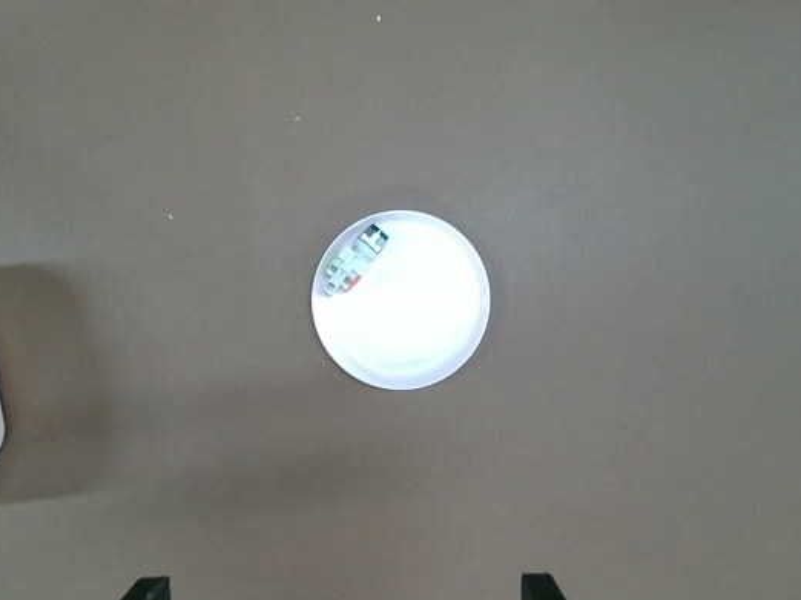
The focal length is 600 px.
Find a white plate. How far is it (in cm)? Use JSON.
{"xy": [407, 326], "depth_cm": 62.8}
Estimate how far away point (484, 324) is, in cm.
61.9
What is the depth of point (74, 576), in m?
0.676
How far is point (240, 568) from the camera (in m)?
0.672
